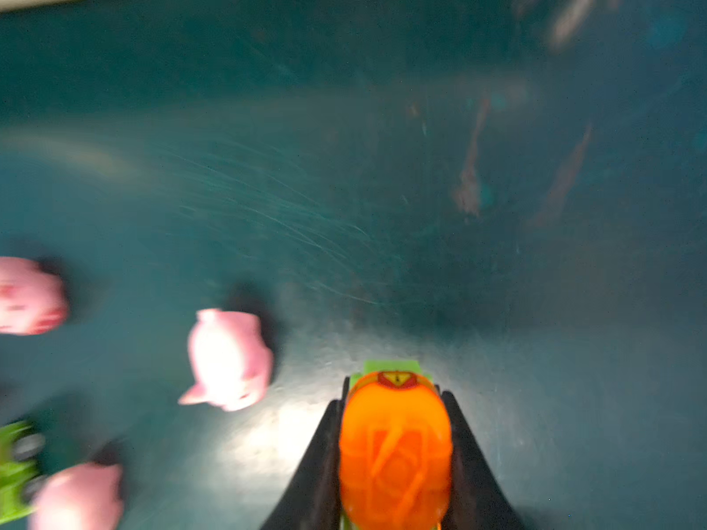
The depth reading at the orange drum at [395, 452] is 2.6 inches.
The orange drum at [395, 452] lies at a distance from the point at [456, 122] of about 5.6 inches.
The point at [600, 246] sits 5.4 inches from the camera.
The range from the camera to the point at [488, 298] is 5.8 inches.
